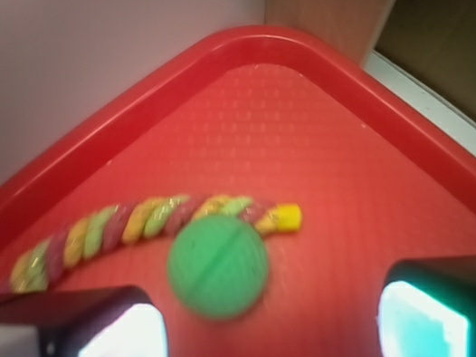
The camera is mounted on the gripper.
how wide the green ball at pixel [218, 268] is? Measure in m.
0.039 metres.
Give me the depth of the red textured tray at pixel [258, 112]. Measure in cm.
17.3 centimetres.
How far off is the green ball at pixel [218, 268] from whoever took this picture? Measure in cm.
10.9 centimetres.
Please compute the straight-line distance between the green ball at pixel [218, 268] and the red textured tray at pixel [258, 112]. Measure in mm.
100 millimetres.
